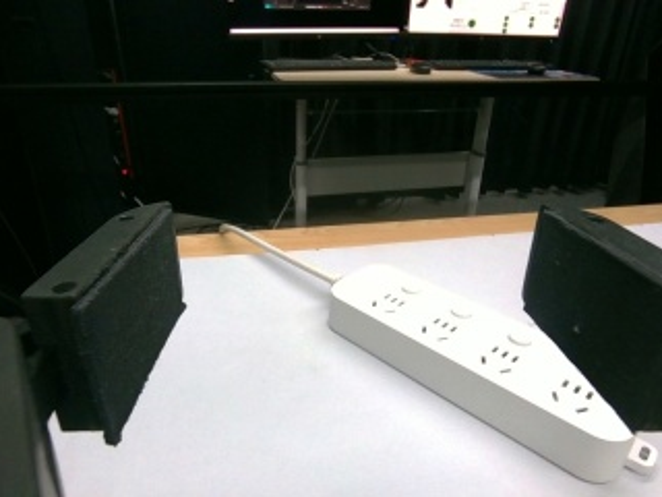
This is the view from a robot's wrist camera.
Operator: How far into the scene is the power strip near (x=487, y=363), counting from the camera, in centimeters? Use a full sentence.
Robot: Measured from the camera, the power strip near (x=487, y=363) is 26.4 centimeters away.
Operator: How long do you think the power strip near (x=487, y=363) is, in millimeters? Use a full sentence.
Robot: Based on the photo, the length of the power strip near (x=487, y=363) is estimated at 201 millimeters.
